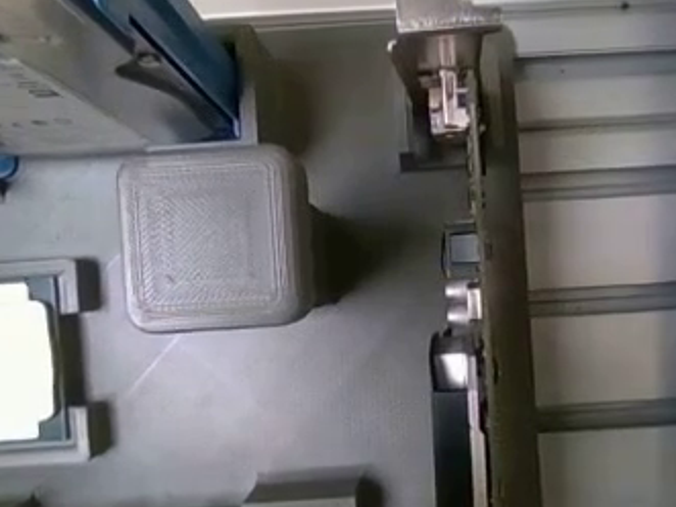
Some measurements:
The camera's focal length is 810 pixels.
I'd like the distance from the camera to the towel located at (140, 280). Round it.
I can't tell, because I don't see any towel.
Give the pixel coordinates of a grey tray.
(321, 411)
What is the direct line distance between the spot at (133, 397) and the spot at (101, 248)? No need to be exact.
50 millimetres.
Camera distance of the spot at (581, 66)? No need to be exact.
267 millimetres.
